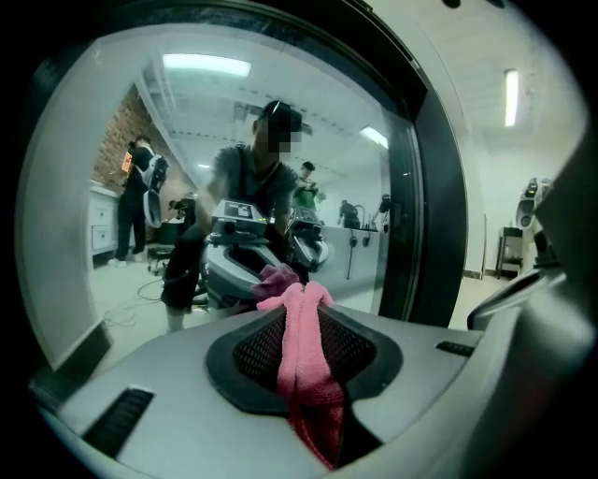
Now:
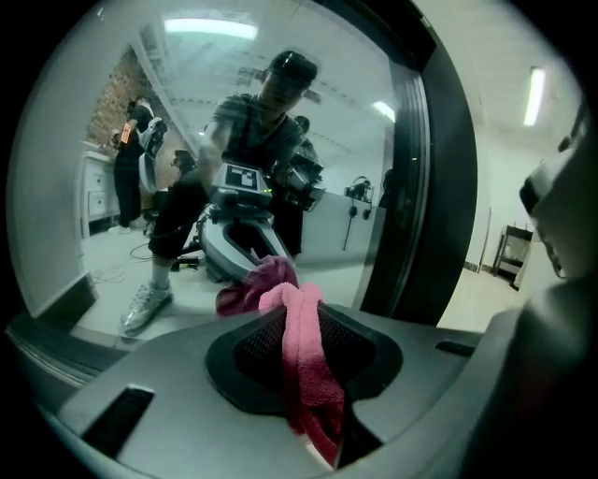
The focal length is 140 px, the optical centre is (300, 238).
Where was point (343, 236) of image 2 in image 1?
[346, 266]
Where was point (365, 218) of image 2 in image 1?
[365, 245]
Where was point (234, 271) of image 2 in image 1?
moved
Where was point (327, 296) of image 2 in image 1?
hidden
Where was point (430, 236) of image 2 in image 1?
[424, 287]
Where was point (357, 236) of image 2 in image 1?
[360, 264]
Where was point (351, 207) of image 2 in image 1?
[351, 237]
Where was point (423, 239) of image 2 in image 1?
[419, 290]
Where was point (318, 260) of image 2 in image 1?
hidden
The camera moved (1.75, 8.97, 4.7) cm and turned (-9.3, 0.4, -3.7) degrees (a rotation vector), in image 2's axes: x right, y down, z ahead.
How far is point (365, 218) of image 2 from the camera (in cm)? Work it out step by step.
Same point in image 1: (365, 245)
Lens distortion: small
Corrected for the turn = (365, 245) rotated by (9.3, -0.4, 3.7) degrees = (364, 226)
Parallax in y = 226 - 218 = 8 px, too small to triangulate
Depth by eye: about 121.1 cm
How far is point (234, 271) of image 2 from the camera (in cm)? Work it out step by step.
Same point in image 1: it moved, so can't triangulate
Depth by eye: about 11.8 cm
